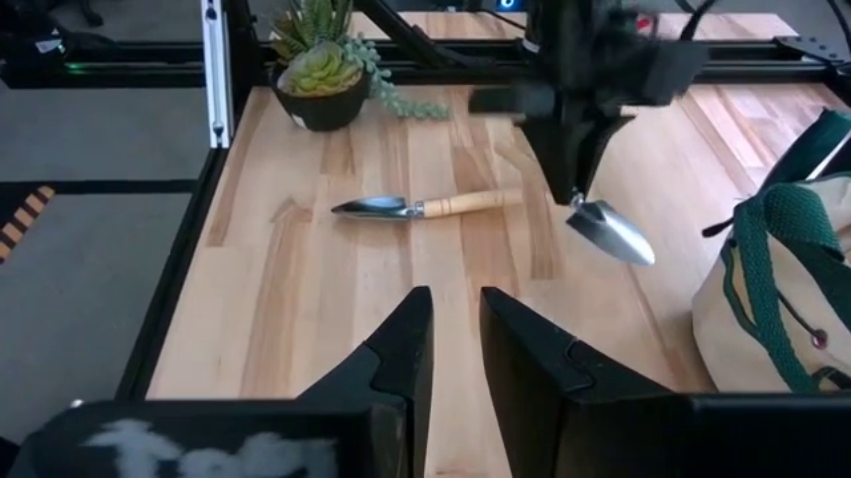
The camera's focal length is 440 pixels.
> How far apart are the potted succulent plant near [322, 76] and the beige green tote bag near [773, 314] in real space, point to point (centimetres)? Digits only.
38.5
